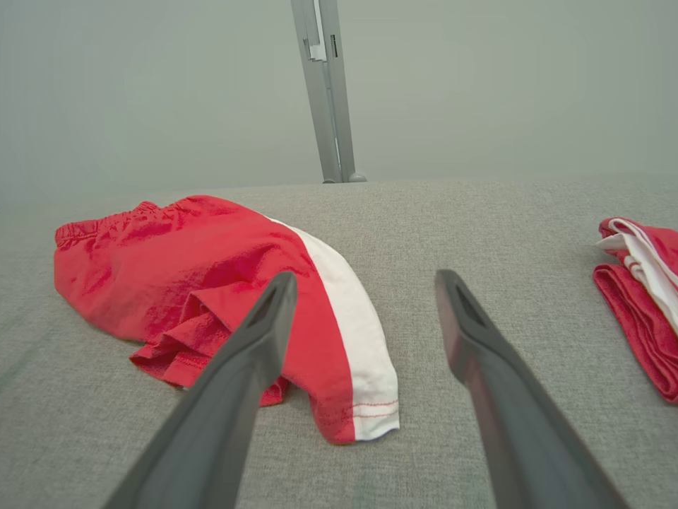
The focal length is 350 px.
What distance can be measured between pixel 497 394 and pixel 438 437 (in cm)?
12.5

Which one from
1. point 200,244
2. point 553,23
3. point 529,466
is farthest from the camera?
point 553,23

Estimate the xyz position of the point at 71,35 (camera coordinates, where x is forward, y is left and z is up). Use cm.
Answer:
(61.5, 48.7, 39.8)

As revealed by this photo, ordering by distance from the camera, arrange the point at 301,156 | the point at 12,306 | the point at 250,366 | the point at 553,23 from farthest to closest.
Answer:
the point at 301,156 → the point at 553,23 → the point at 12,306 → the point at 250,366

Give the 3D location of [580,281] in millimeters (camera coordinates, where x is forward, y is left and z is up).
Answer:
(241, -174, -19)

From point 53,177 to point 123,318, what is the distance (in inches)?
32.59

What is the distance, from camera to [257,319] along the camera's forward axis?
0.09 m

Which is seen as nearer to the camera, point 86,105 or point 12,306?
point 12,306

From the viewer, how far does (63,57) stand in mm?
643

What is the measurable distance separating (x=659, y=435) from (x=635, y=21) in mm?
588

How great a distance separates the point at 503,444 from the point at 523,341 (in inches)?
6.62

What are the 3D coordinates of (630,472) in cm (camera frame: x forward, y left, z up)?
(14.9, -13.5, -10.1)

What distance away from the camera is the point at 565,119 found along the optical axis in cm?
55.6

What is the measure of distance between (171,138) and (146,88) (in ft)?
0.33

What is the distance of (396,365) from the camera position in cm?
20.6

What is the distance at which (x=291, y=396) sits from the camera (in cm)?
20.2

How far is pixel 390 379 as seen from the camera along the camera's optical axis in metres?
0.18

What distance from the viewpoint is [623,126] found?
1.769 ft

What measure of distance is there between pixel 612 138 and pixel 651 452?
58.6cm

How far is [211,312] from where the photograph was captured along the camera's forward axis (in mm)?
208

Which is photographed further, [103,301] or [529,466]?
[103,301]

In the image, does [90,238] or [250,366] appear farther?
[90,238]

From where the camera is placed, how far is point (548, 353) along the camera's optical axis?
0.20 meters
